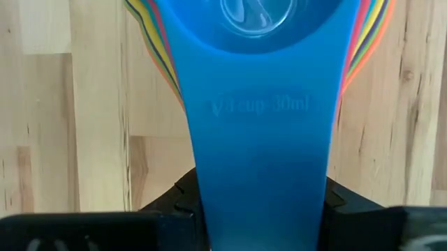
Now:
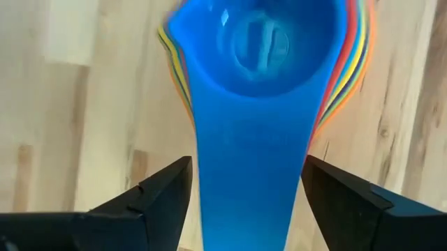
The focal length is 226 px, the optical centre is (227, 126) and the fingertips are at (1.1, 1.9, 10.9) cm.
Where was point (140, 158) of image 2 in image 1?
[137, 144]
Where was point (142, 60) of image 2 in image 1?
[122, 37]
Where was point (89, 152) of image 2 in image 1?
[85, 145]
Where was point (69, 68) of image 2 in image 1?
[51, 59]
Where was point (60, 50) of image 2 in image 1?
[38, 42]
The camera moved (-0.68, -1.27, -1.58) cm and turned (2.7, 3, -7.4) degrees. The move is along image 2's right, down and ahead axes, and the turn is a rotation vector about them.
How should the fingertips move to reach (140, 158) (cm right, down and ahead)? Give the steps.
In image 1: (137, 144)
Lens distortion: small
Without the rotation = (137, 144) rotated by (-2.7, -3, 7.4) degrees = (120, 142)
Parallax in x = 120 - 140 = -20 px
Pixels from centre = 120 - 227 = -107 px
Depth = (focal length · move right - pixels from centre · move ahead) / parallax = (226 · (-0.68) - (-107) · (-1.58)) / (-20) = (-153.68 - 169.06) / (-20) = -322.74 / (-20) = 16.1 cm
Right of the camera = (x - centre x) · depth / focal length = (140 - 227) · 16.1 / 226 = -6.2 cm
Down from the camera = (y - centre y) · depth / focal length = (158 - 126) · 16.1 / 226 = 2.3 cm
Offset = (right, down, depth) - fingertips = (-6.2, 2.3, 16.1) - (1.1, 1.9, 10.9) = (-7.3, 0.4, 5.2) cm
Would closing now pinch that exact spot? no
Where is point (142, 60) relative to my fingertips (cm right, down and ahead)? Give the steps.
In image 1: (122, 37)
Lens distortion: small
Without the rotation = (122, 37) rotated by (-2.7, -3, 7.4) degrees = (121, 34)
Parallax in y = 34 - 60 = -26 px
Pixels from centre = 34 - 126 = -92 px
Depth = (focal length · move down - pixels from centre · move ahead) / parallax = (226 · (-1.27) - (-92) · (-1.58)) / (-26) = (-287.02 - 145.36) / (-26) = -432.38 / (-26) = 16.6 cm
Right of the camera = (x - centre x) · depth / focal length = (142 - 227) · 16.6 / 226 = -6.2 cm
Down from the camera = (y - centre y) · depth / focal length = (60 - 126) · 16.6 / 226 = -4.8 cm
Offset = (right, down, depth) - fingertips = (-6.2, -4.8, 16.6) - (1.1, 1.9, 10.9) = (-7.3, -6.7, 5.7) cm
Would closing now pinch that exact spot? no
